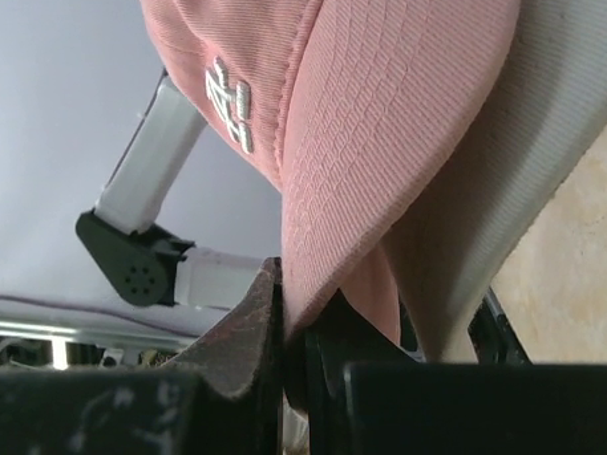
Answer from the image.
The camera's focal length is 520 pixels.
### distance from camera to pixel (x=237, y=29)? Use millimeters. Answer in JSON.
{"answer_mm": 133}

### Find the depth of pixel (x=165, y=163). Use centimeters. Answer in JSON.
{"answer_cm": 56.3}

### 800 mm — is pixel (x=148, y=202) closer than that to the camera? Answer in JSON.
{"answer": true}

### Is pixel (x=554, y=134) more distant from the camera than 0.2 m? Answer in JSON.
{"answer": false}

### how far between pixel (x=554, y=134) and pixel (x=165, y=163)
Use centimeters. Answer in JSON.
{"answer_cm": 51.9}

